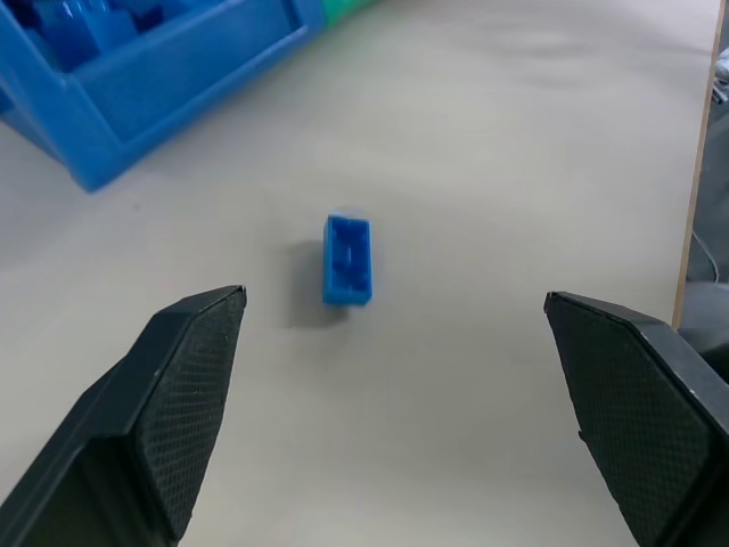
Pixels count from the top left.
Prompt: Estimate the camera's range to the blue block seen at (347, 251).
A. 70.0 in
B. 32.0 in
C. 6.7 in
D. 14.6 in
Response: C

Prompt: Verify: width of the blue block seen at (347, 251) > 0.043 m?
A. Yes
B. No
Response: B

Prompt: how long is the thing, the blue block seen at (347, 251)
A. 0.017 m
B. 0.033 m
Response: B

